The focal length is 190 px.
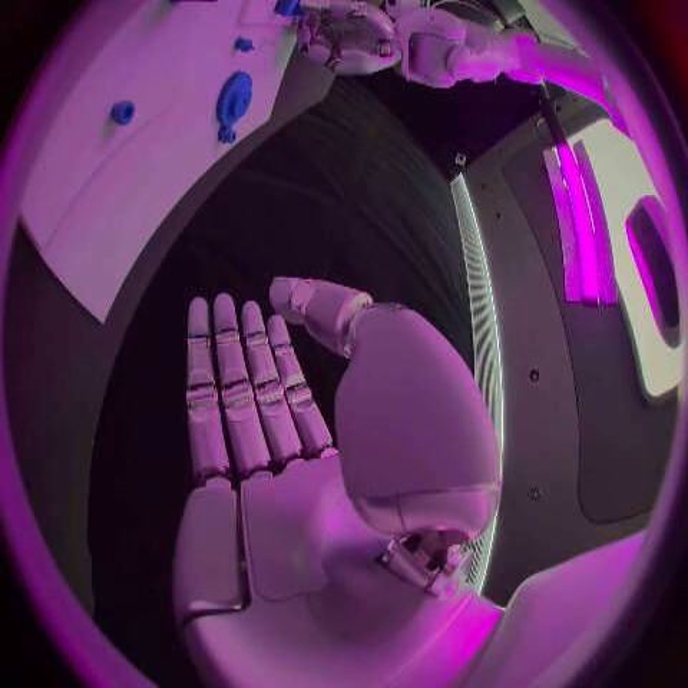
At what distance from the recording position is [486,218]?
5.370ft

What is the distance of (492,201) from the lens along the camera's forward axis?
1563 millimetres

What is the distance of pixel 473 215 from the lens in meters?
1.81

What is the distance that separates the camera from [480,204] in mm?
1721

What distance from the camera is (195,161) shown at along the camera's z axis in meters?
0.16

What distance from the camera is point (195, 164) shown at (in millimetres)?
159
